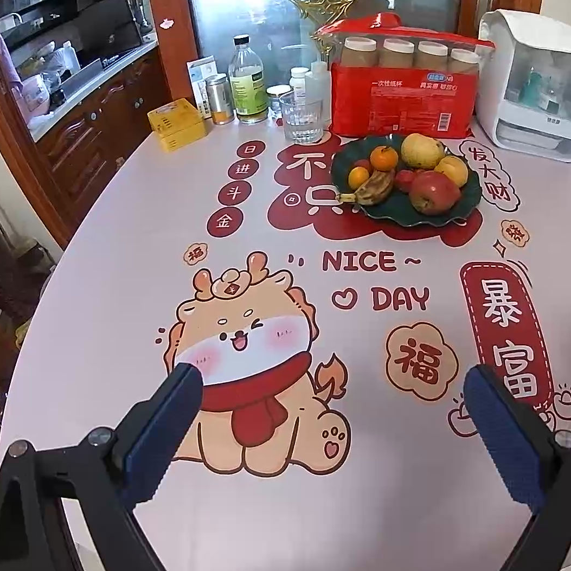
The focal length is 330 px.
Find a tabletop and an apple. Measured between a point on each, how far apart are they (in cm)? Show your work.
Tabletop: pixel (115, 288), depth ~ 40.1 cm
Apple: pixel (435, 191), depth ~ 41.9 cm
Gap in the image plane ~ 46.1 cm
Depth gap = 41.9 - 40.1 = 1.8 cm
Distance = sqrt(gap in the image plane**2 + depth gap**2) = sqrt(46.1**2 + 1.8**2) = 46.1 cm
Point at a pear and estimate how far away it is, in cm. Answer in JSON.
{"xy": [421, 151], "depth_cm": 48.3}
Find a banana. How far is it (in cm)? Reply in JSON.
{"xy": [375, 187], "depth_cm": 44.7}
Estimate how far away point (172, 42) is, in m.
0.566
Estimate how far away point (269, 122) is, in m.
0.659
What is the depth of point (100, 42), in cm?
123.3
